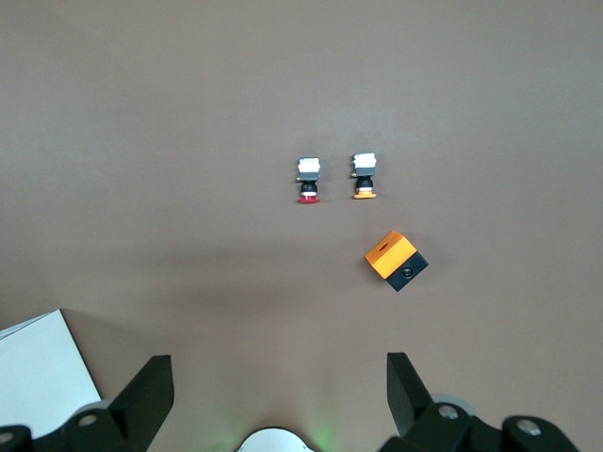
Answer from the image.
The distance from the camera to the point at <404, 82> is 62.9 centimetres.
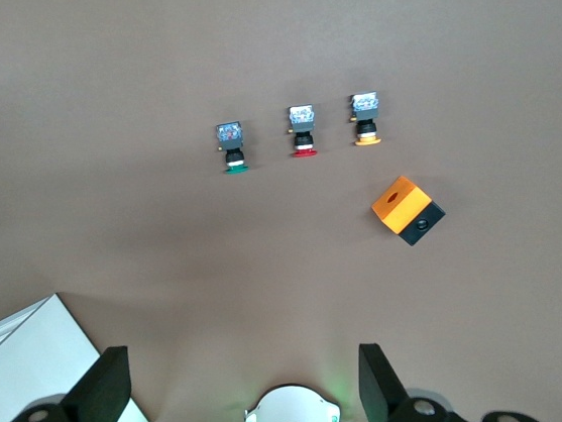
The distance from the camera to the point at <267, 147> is 62.6 centimetres.
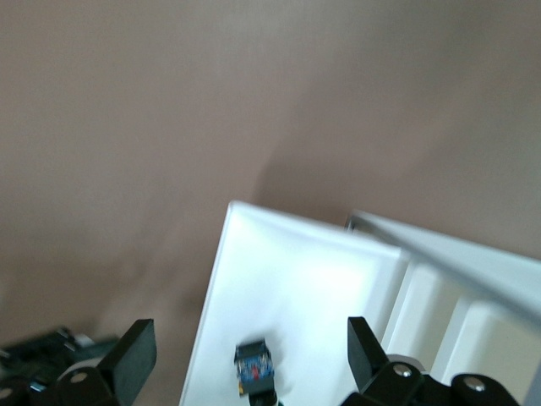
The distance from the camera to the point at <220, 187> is 39.3 centimetres.
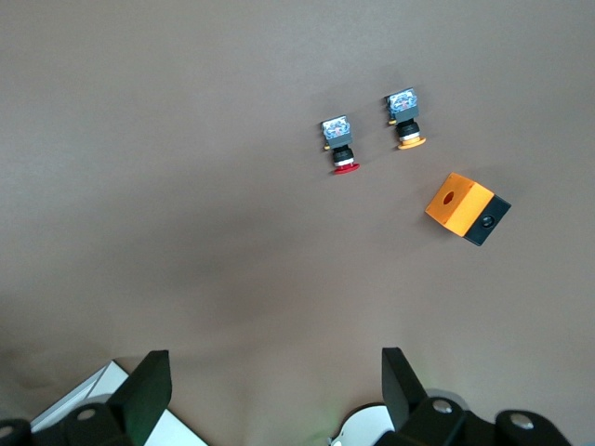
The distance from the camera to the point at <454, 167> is 54.1 centimetres.
